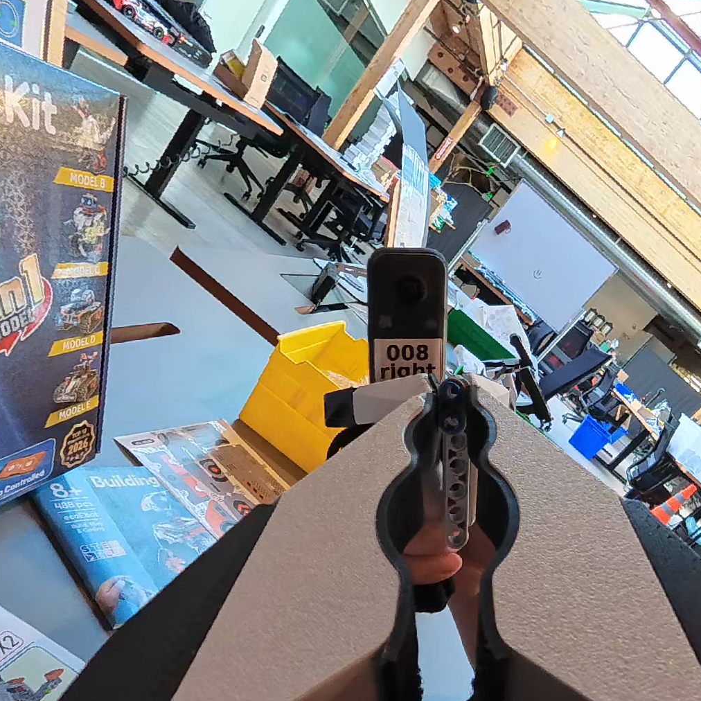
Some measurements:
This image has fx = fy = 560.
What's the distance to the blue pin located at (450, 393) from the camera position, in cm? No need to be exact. about 14cm
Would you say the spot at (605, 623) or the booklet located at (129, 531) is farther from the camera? the booklet located at (129, 531)
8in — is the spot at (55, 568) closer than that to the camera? no
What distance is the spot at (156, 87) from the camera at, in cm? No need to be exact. about 253cm
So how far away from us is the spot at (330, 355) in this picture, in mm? about 772mm
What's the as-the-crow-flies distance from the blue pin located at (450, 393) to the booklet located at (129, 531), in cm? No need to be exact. about 33cm
